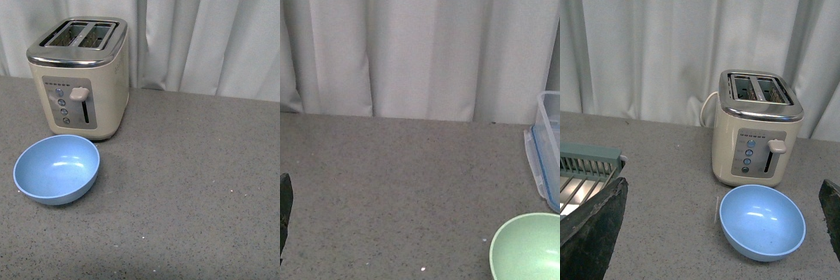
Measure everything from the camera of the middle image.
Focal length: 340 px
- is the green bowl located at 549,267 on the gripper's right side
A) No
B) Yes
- B) Yes
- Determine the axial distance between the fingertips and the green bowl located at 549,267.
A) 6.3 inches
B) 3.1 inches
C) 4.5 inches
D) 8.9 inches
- A) 6.3 inches
